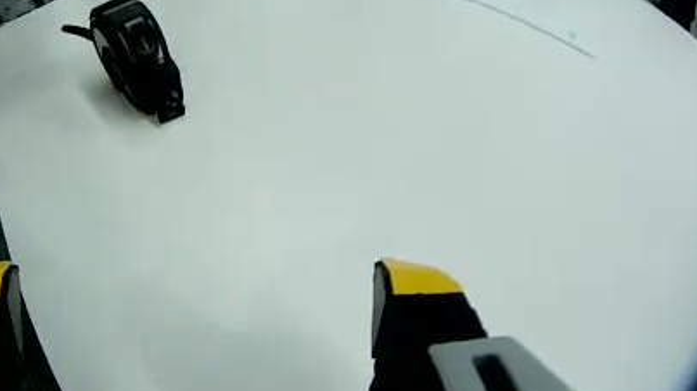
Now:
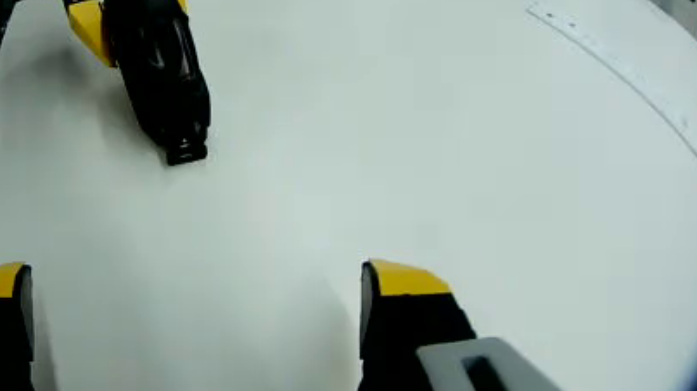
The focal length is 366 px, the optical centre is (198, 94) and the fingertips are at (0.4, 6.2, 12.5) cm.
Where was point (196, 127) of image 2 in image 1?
[174, 94]
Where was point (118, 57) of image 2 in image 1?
[109, 54]
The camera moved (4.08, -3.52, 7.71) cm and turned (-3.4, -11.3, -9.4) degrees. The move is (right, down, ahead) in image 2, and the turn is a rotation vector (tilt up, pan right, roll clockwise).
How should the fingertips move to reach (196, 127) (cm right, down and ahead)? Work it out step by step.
In image 1: (174, 94)
Lens distortion: small
Corrected for the turn = (174, 94) rotated by (3.4, 11.3, 9.4) degrees = (248, 74)
Disparity in y = 74 - 127 = -53 px
Pixels from centre = 74 - 94 = -20 px
Depth = (focal length × move down - pixels from centre × move ahead) / disparity = (366 × (-3.52) - (-20) × 7.71) / (-53) = (-1288.32 - (-154.2)) / (-53) = -1134.12 / (-53) = 21.4 cm
Right of the camera = (x - centre x) × depth / focal length = (196 - 198) × 21.4 / 366 = -0.1 cm
Down from the camera = (y - centre y) × depth / focal length = (127 - 94) × 21.4 / 366 = 1.9 cm
From the fingertips = (right, down, depth) - fingertips = (-0.1, 1.9, 21.4) - (0.4, 6.2, 12.5) = (-0.5, -4.3, 8.9) cm
If I closed now, would that point be between the fingertips? no
